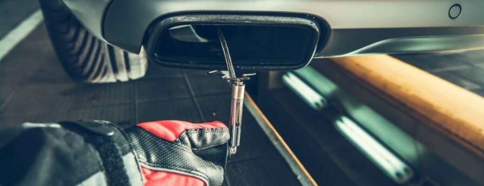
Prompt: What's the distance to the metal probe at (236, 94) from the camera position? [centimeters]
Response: Approx. 49.8 cm.

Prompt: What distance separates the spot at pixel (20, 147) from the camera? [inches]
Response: Approx. 14.8 in.

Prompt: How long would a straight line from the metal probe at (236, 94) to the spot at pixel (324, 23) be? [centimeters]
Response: Approx. 13.8 cm.

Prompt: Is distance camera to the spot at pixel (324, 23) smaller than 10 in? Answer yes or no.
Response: No.

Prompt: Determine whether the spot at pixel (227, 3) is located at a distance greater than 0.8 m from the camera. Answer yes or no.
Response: No.

